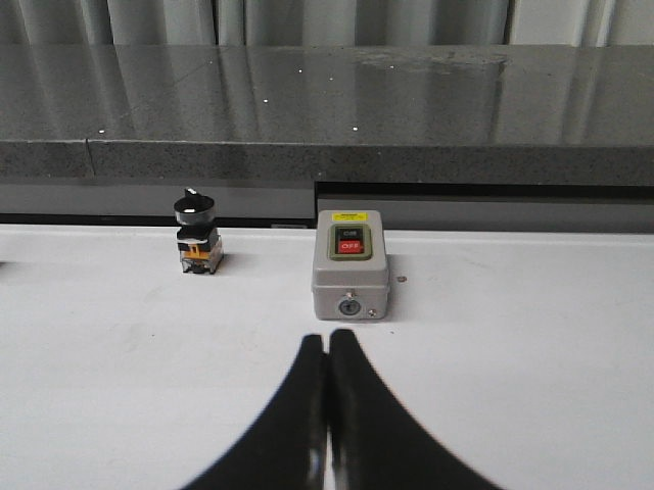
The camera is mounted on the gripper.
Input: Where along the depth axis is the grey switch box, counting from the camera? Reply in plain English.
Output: 14.9 inches.
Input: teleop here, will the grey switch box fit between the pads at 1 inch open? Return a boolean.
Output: false
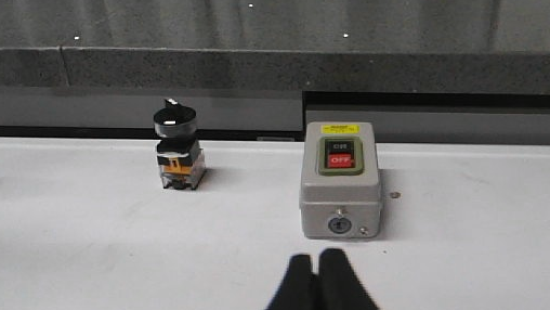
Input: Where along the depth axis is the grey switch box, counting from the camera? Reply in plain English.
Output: 14.7 inches.
